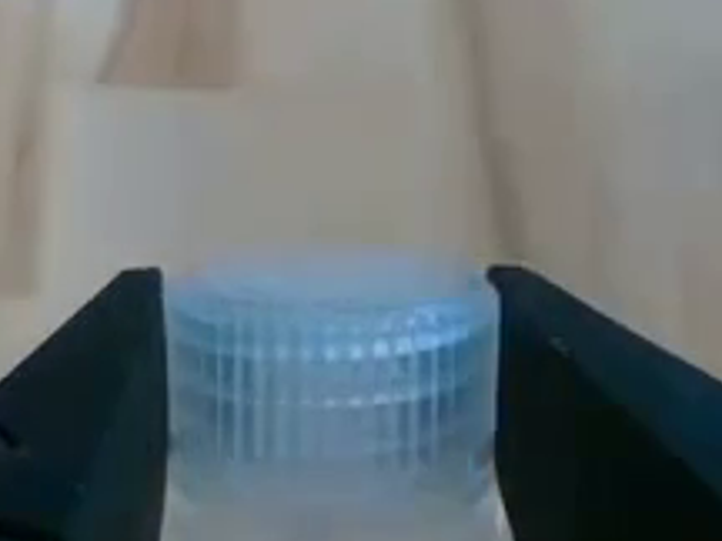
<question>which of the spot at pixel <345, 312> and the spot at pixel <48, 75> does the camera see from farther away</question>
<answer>spot at pixel <48, 75></answer>
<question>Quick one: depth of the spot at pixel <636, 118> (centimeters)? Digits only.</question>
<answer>26.1</answer>
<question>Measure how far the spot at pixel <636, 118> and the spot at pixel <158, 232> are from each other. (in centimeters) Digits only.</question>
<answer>11.6</answer>
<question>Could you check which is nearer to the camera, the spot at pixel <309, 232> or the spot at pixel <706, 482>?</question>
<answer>spot at pixel <706, 482></answer>
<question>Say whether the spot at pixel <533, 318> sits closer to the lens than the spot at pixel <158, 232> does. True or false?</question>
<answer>true</answer>
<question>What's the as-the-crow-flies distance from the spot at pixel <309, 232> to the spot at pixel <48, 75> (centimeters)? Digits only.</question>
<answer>6.7</answer>
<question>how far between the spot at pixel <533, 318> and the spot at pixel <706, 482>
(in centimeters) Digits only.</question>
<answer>2.9</answer>
